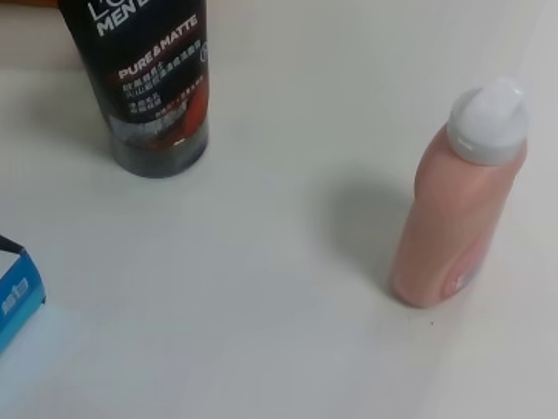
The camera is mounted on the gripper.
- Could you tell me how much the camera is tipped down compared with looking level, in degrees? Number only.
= 57
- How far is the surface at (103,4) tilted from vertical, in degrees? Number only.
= 16
